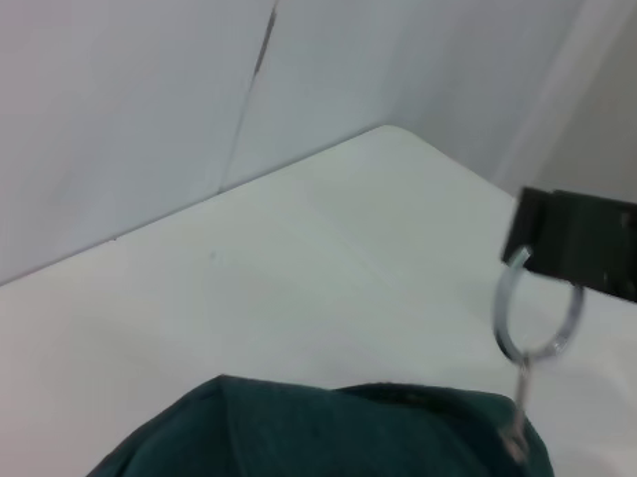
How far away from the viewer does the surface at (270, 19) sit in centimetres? 52.3 centimetres
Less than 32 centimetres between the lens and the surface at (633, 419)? nope
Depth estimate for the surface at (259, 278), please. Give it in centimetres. 55.8 centimetres
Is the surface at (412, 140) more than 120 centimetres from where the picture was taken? nope
